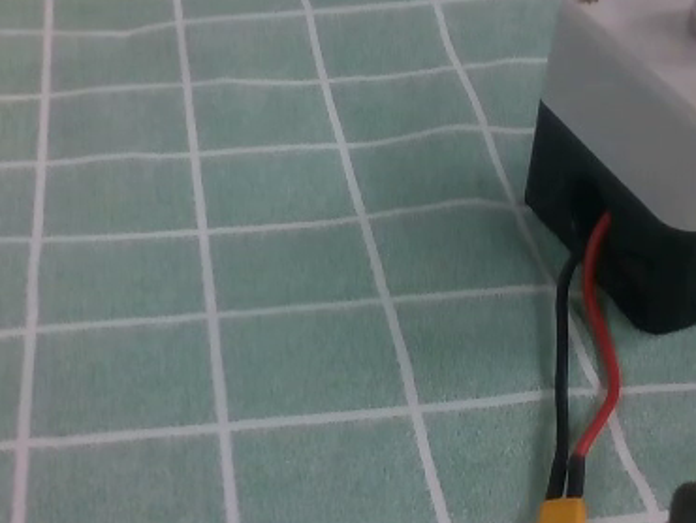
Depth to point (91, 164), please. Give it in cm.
36.2 centimetres.
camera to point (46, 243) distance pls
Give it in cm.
33.2 centimetres.
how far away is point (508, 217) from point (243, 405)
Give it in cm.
10.8 centimetres.
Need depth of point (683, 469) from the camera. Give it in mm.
273 millimetres.
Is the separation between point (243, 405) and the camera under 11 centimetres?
No.
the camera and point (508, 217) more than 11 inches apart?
Yes.
